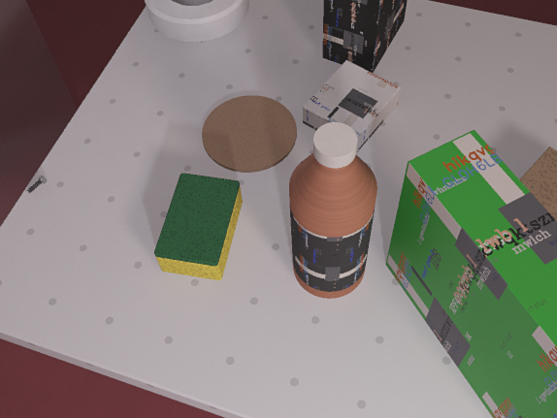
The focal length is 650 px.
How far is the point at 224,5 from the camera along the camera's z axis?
0.75 m

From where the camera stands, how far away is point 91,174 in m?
0.67

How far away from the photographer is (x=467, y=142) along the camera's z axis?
0.47m

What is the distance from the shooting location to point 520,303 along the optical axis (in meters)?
0.40

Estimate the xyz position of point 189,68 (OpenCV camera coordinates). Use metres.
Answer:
(-0.102, -0.162, 0.745)

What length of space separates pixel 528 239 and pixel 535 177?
19.8 centimetres

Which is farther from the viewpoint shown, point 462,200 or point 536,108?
point 536,108

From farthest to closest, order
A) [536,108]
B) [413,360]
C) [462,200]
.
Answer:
[536,108]
[413,360]
[462,200]

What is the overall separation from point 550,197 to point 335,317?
0.742 ft

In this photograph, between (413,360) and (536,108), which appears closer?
(413,360)

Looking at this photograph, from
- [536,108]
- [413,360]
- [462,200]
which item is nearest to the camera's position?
[462,200]

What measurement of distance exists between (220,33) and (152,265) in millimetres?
302

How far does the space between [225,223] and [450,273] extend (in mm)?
212

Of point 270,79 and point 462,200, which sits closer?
point 462,200

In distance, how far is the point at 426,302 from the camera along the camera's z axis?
54.9 cm

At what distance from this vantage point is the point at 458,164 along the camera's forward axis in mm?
459

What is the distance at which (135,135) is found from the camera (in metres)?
0.70

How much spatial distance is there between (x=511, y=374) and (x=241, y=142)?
14.00 inches

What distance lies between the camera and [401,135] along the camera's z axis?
68.2 centimetres

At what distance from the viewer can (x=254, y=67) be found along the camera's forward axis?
2.434ft

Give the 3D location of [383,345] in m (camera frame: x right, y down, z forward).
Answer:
(0.091, 0.119, 0.563)

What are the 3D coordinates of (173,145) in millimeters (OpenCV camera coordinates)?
(-112, -67, 687)

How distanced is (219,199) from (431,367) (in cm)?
24.0
